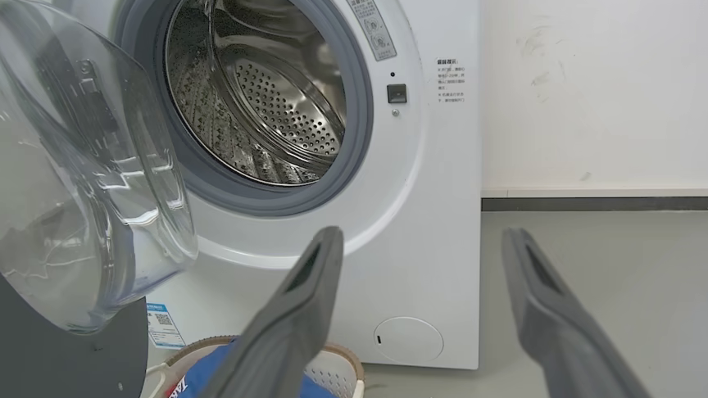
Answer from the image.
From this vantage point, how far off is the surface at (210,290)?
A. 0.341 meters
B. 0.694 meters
B
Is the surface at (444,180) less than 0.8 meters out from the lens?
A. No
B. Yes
B
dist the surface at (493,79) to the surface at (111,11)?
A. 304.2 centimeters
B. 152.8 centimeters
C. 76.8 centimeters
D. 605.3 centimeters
C
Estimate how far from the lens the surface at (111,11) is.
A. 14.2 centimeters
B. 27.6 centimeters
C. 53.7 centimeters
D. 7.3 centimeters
C
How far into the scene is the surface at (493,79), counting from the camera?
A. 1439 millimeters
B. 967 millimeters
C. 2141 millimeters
B
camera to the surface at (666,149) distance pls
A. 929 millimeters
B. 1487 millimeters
A
